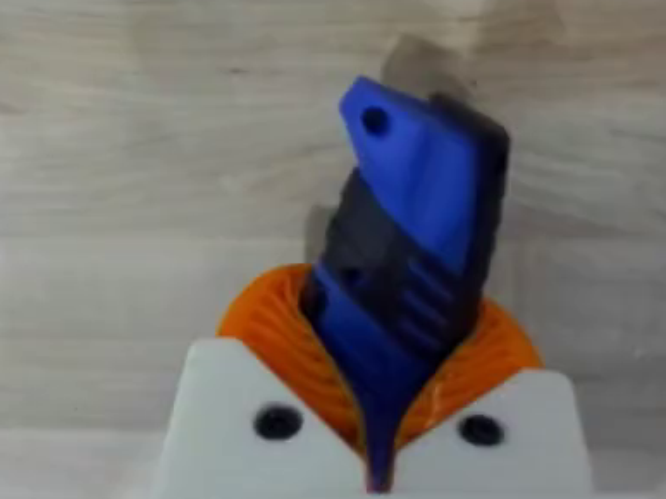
point (128,310) depth: 0.246 m
point (176,12) vs point (482,264) nearer camera: point (482,264)
depth at point (345,135): 0.205 m
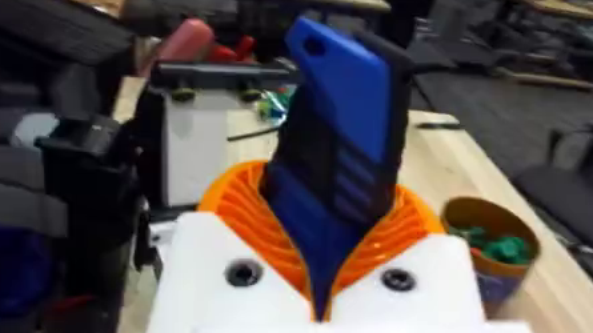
point (487,225) depth: 0.733 m
point (571,299) vs point (519,45) nearer camera: point (571,299)
depth at point (523,52): 4.136 m
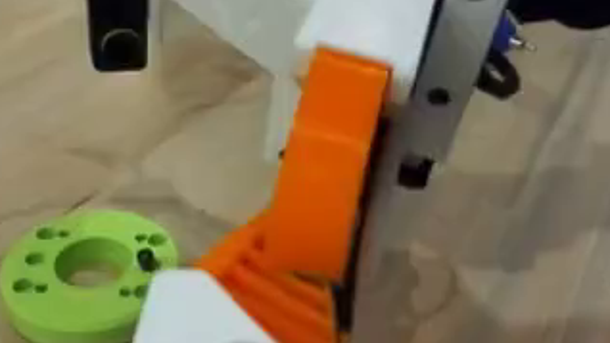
point (242,200) depth: 0.444 m
point (131,322) vs point (432,215) nearer camera: point (131,322)
depth at point (208,196): 0.444 m
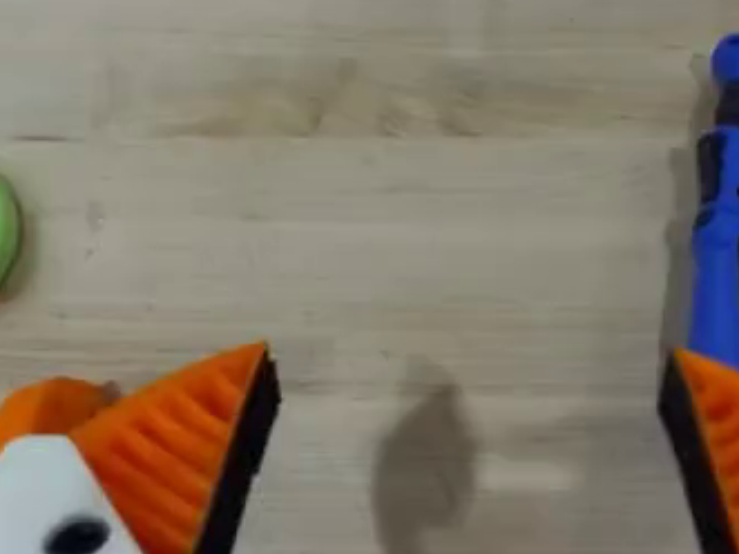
point (139,251) depth: 0.442 m
depth at point (501,519): 0.389 m
